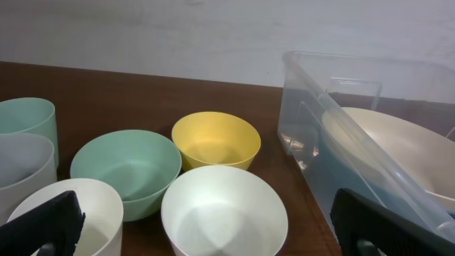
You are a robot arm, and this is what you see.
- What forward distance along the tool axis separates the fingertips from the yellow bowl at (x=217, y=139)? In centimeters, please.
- The yellow bowl at (x=217, y=139) is 27.7 cm ahead.
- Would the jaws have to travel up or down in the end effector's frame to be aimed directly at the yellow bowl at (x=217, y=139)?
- Move down.
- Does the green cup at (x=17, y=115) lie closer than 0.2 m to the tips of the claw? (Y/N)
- N
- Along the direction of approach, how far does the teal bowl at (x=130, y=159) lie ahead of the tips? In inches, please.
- Around 8.4 in to go.
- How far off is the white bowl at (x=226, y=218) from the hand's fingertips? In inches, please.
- roughly 8.3 in
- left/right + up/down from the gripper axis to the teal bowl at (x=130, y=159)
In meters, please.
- Move 0.105 m left and 0.139 m down.
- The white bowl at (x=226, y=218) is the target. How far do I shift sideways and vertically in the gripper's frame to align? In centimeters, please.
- Shift 1.8 cm right and 16.0 cm down.
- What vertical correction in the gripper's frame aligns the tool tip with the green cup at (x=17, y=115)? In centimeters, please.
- It's 6.8 cm down.
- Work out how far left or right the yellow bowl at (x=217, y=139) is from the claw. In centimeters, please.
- It's 1.2 cm right.
